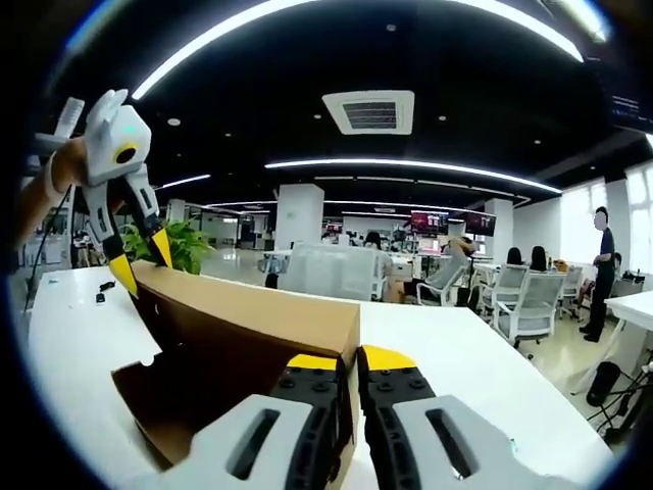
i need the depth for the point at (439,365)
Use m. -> ~0.42 m.
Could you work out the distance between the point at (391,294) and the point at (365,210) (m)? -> ~2.35 m.
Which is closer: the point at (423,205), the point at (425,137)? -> The point at (425,137).
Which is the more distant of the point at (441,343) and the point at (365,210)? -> The point at (365,210).
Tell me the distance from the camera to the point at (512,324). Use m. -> ~1.21 m.
